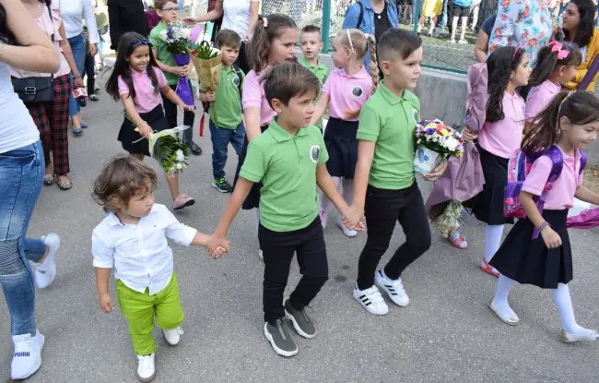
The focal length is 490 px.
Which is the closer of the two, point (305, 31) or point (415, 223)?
point (415, 223)

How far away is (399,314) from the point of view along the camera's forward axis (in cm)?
323

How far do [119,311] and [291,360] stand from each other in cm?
118

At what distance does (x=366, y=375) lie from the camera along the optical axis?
8.88 ft

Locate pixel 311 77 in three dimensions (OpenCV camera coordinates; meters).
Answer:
(0.06, -0.57, 2.46)

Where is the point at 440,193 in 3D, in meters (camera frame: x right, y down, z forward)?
(1.10, 0.01, 3.79)

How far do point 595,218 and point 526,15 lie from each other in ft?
8.06

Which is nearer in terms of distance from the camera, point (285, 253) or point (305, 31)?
point (285, 253)

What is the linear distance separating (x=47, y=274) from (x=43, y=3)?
1.95 metres

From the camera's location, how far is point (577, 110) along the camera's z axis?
8.76ft

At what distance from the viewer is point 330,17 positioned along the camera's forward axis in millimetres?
7043

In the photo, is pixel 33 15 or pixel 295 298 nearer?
pixel 295 298

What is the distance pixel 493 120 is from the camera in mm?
3596

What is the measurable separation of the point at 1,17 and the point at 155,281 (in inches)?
54.2

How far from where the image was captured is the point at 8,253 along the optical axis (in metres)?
2.45

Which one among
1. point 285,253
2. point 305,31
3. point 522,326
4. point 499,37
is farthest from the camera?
point 499,37

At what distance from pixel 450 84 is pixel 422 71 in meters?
0.45

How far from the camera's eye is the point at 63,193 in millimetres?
4828

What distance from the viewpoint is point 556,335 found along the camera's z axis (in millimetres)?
3084

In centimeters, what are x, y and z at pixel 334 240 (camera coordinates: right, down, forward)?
(30, 41, 416)

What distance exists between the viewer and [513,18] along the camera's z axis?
459 cm

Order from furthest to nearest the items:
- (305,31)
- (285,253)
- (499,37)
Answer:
(499,37)
(305,31)
(285,253)

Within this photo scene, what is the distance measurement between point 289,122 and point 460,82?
13.5ft
